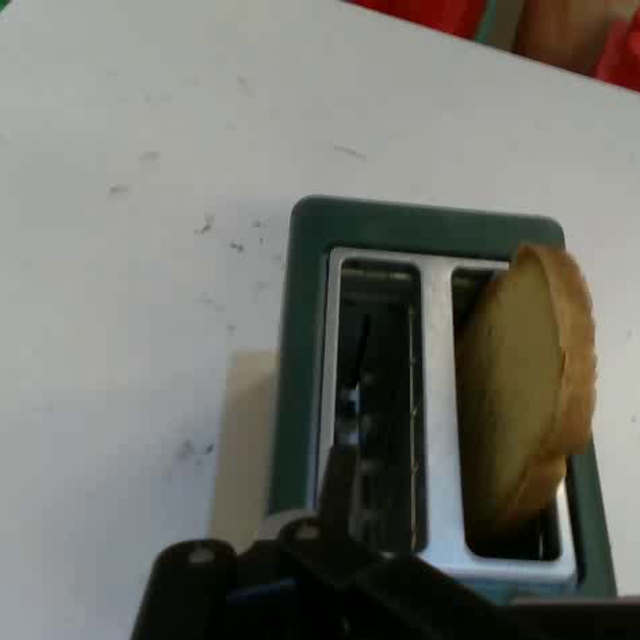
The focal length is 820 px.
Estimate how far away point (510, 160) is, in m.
0.61
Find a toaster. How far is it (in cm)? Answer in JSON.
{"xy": [305, 406], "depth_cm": 31.2}
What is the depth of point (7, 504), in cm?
42.6
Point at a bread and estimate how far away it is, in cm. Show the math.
Pixel: (532, 386)
Endpoints: (521, 245), (532, 520)
Apparent size = sqrt((532 - 521)**2 + (520 - 245)**2) = 275 px
Real size ~ 10.5 cm
Depth = focal length * real size / apparent size = 820 * 10.5 / 275 = 31.3 cm
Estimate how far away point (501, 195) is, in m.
0.59
